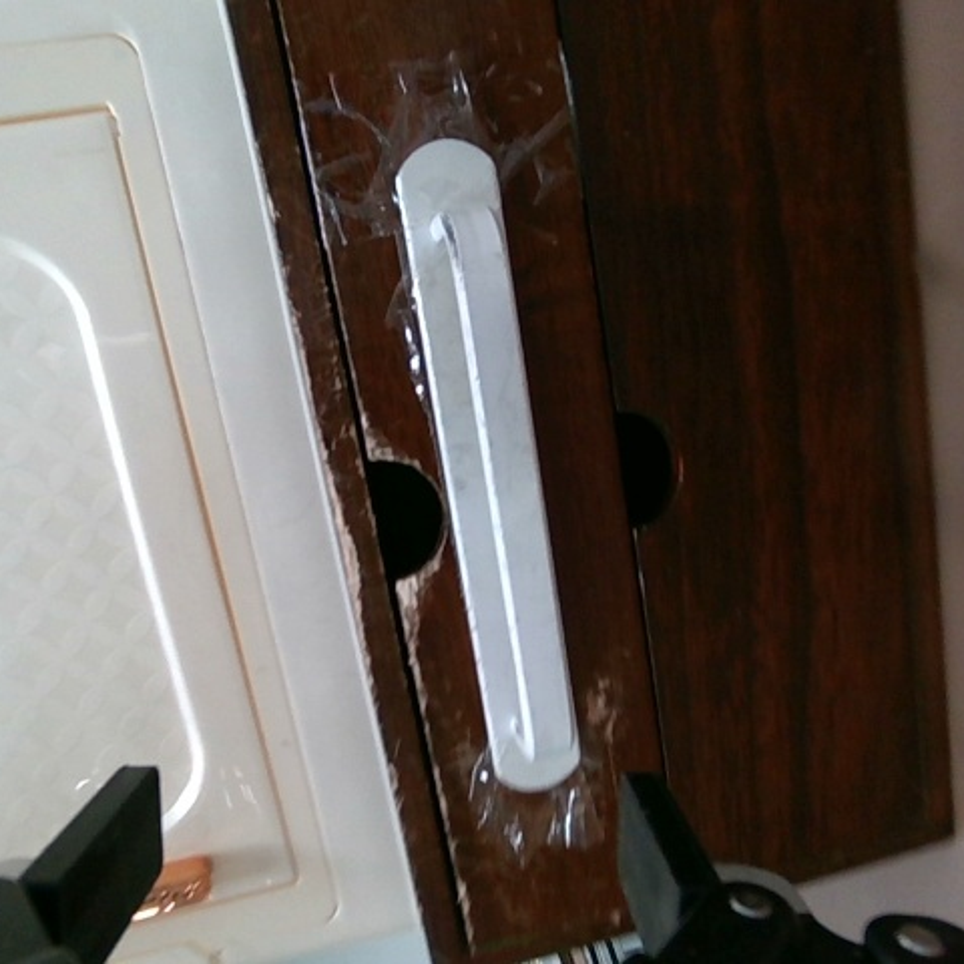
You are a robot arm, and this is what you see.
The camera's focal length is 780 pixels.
**What distance is the long silvery-white bar handle from the camera at (centimeters)?**
approx. 24.1cm

**What direction, left or right, puts the gripper in line with the long silvery-white bar handle?**
right

**on the wrist cam picture how far up or down is the long silvery-white bar handle from where the fingers aim
Give it in centimeters.**
up: 4.1cm

